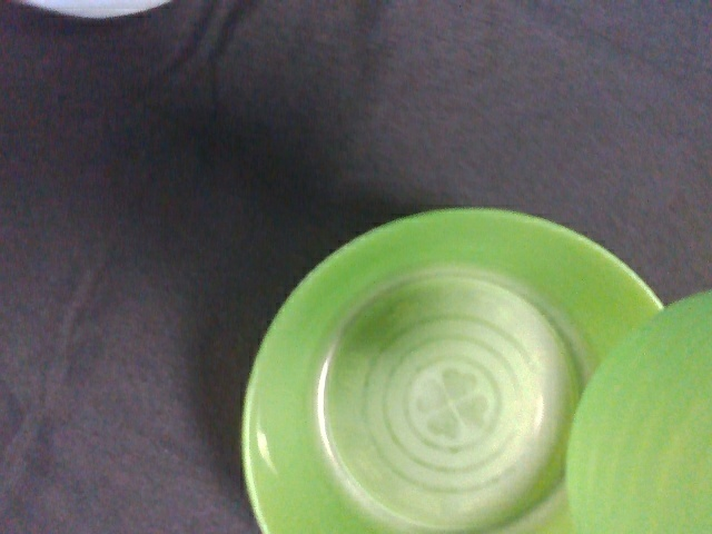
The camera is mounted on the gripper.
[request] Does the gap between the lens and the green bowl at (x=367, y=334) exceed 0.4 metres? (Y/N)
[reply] N
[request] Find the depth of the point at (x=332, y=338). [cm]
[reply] 21.7 centimetres
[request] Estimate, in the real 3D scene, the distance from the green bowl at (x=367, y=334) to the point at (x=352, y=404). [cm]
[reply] 2.3 centimetres
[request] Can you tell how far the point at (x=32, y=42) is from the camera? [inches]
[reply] 8.9 inches
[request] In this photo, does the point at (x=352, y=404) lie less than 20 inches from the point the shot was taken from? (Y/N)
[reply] Y
